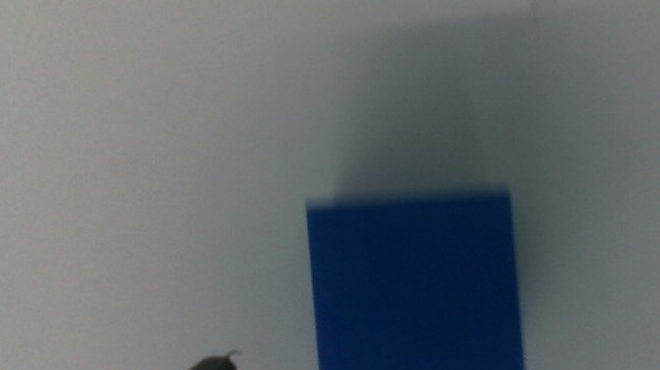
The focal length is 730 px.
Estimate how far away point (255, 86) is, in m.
0.223
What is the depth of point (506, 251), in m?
0.188
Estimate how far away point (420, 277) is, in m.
0.183
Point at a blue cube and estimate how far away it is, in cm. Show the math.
Position in the image: (416, 303)
Opposite edges: (315, 310), (517, 294)
Apparent size = √((517 - 315)² + (310 - 294)²) = 203 px
Physical size ≈ 5.1 cm
Depth = focal length · physical size / apparent size = 730 · 5.1 / 203 = 18.3 cm
